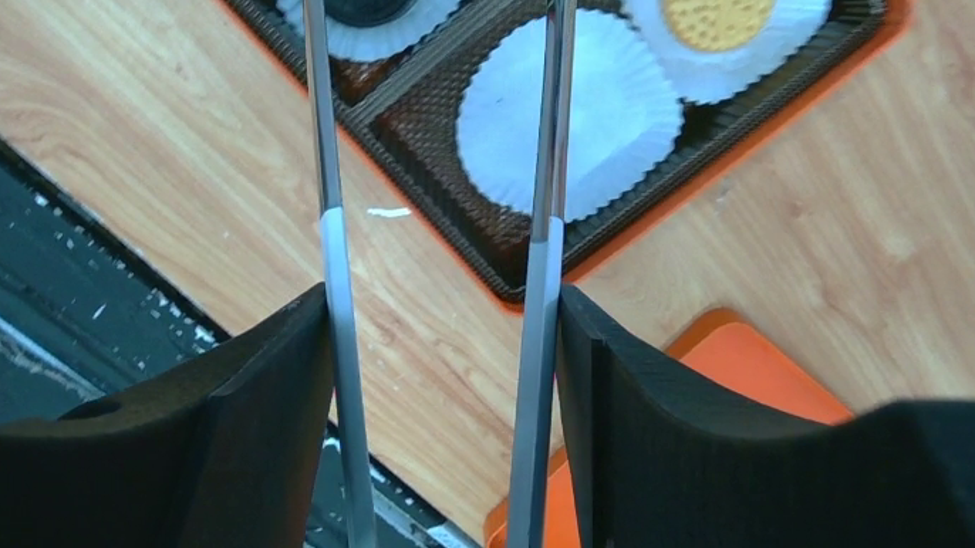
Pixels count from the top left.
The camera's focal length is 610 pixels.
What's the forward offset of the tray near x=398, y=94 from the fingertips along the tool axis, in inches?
4.2

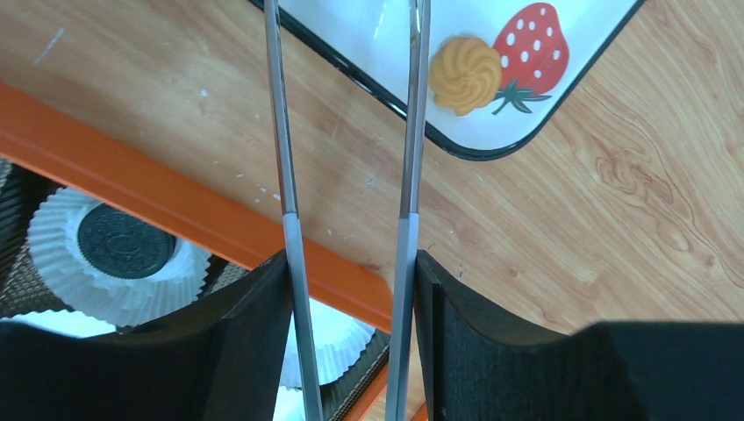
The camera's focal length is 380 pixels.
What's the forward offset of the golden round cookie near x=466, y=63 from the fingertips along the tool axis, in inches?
4.3

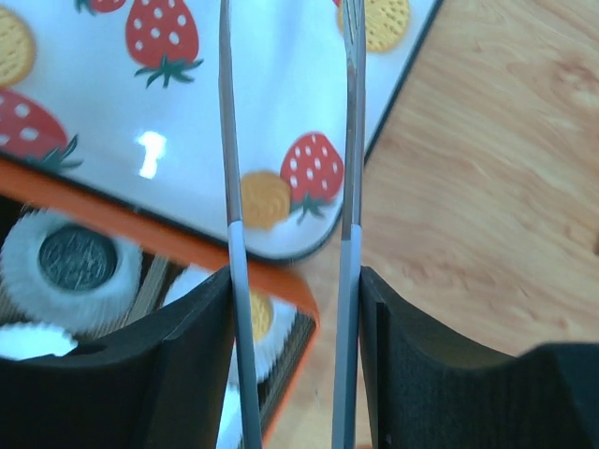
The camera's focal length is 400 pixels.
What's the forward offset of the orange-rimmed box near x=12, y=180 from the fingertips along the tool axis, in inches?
3.2

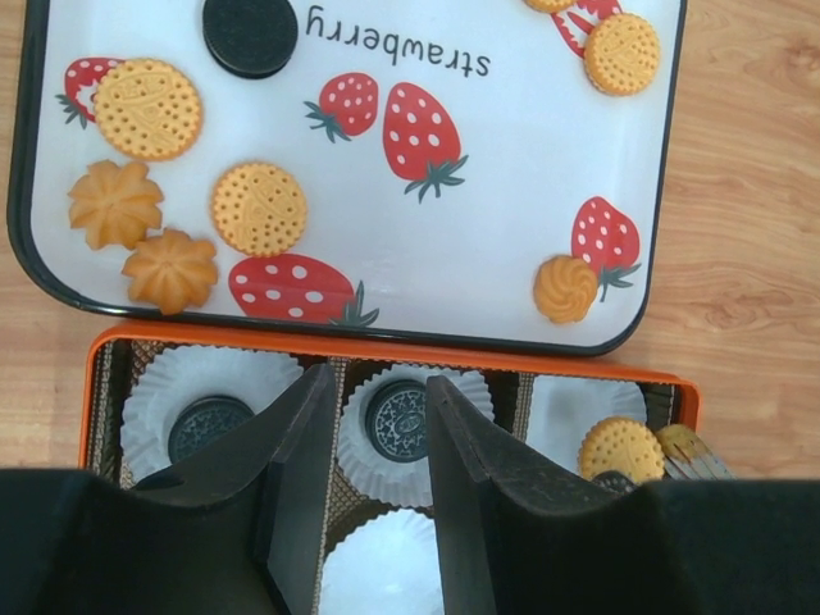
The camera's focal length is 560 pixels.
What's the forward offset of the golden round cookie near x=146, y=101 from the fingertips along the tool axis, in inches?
6.4

